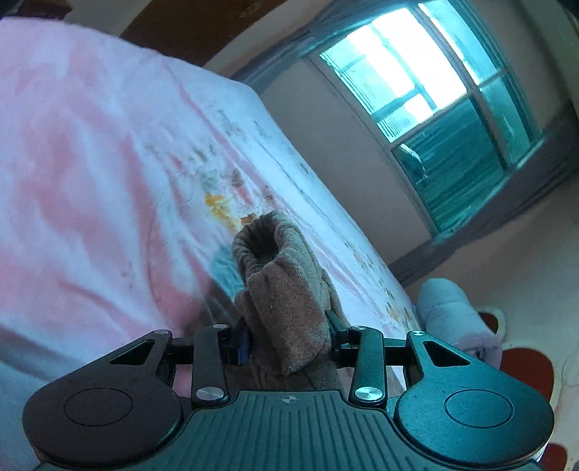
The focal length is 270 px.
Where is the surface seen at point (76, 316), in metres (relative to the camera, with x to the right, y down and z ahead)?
(-0.088, 0.027, 0.087)

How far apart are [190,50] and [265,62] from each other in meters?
0.543

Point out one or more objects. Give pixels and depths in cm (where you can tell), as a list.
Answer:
- window (434,91)
- pants (286,275): 13.1 cm

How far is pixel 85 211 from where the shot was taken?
118mm

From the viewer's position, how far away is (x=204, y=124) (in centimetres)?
34.6

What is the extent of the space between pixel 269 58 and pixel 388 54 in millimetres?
860

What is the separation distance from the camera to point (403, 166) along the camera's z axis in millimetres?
1689

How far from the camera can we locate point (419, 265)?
1801 millimetres

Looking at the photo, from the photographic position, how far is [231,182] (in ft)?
1.010

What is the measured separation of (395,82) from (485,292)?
1680 mm

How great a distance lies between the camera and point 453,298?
118.8cm

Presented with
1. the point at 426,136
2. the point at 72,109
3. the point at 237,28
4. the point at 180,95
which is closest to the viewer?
the point at 72,109

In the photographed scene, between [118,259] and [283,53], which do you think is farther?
[283,53]

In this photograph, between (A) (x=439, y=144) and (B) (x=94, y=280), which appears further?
(A) (x=439, y=144)

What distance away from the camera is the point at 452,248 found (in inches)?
68.61

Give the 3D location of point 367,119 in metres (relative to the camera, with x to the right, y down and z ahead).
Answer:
(0.552, -0.862, 1.518)

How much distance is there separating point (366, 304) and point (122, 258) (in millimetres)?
450

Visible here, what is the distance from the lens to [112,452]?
0.114 ft
